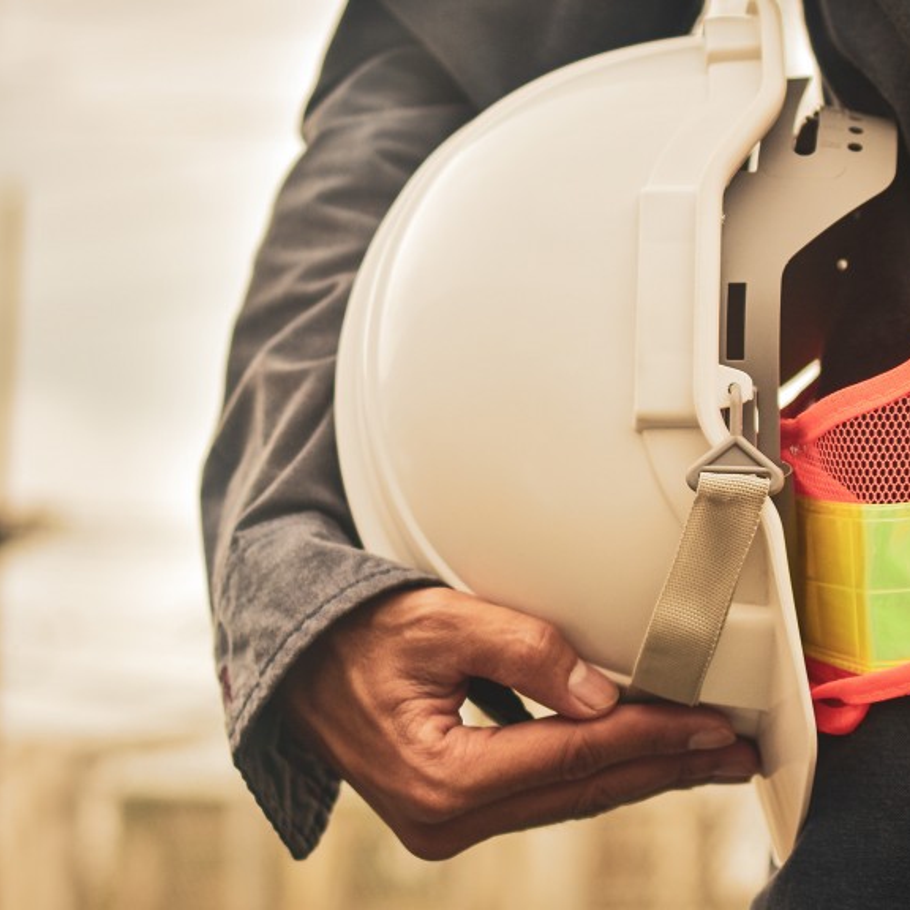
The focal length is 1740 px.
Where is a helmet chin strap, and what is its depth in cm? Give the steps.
Pixel: (706, 564)
Opposite edges: (662, 697), (740, 389)
Size in the image = √((740 − 662)² + (697 − 389)²) = 318 px
Real size ≈ 11.7 cm
Depth = focal length × real size ÷ size in the image = 1740 × 11.7 ÷ 318 = 64.0 cm
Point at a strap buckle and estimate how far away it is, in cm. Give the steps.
Pixel: (738, 452)
Opposite edges: (730, 384), (770, 495)
Size in the image = √((770 − 730)² + (495 − 384)²) = 118 px
Real size ≈ 4.2 cm
Depth = focal length × real size ÷ size in the image = 1740 × 4.2 ÷ 118 = 61.9 cm
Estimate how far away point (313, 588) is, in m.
0.716
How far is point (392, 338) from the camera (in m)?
0.741
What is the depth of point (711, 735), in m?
0.704
